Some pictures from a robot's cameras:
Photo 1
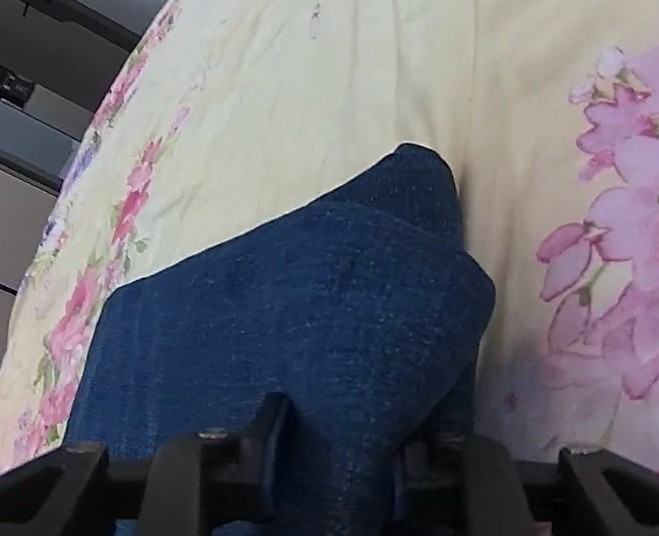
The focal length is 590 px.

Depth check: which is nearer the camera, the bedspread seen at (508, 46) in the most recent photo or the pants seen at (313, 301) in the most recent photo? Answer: pants
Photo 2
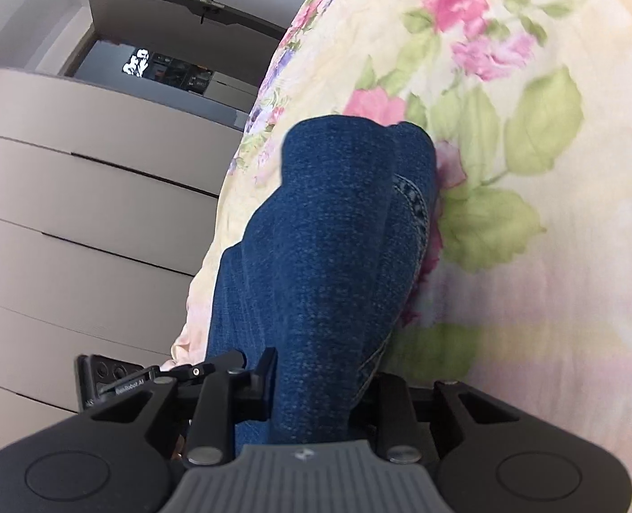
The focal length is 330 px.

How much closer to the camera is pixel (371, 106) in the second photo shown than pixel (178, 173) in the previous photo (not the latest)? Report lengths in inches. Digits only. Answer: 11.0
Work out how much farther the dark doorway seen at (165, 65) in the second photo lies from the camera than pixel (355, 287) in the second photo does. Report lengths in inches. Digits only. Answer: 134.2
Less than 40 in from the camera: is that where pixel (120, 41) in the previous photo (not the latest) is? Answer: No.
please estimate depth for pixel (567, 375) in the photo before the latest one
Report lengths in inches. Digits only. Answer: 5.8
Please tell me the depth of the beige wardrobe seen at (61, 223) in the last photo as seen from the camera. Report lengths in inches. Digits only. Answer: 54.1
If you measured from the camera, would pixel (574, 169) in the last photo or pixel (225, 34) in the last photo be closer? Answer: pixel (574, 169) in the last photo
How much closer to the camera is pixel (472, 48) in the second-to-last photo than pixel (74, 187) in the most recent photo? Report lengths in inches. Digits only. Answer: 45.6
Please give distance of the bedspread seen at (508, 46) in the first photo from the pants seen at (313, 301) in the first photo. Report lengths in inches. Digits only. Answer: 5.6
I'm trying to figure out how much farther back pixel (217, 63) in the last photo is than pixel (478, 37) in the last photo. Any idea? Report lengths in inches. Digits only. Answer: 86.2
